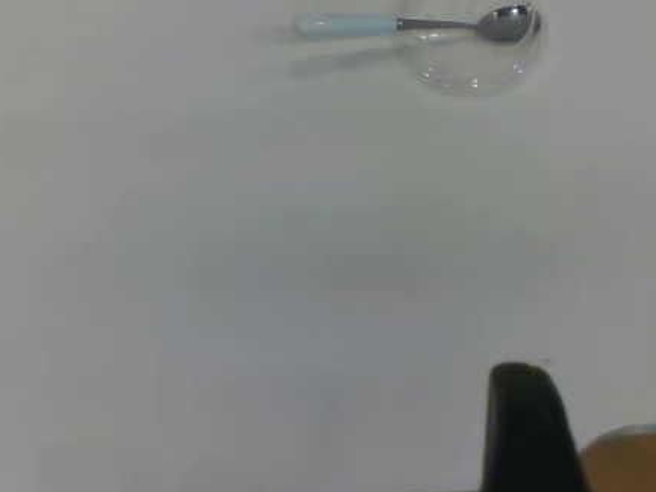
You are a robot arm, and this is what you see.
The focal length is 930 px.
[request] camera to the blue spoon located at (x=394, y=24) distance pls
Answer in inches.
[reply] Approx. 22 in
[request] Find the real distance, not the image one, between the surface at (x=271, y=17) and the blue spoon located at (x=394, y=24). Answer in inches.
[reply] Approx. 3 in
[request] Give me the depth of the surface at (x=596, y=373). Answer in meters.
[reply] Approx. 0.47 m
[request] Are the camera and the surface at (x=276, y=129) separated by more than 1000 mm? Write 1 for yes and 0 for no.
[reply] 0
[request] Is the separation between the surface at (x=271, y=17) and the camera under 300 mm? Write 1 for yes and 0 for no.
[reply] 0
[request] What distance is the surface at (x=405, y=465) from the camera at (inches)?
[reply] Approx. 18 in
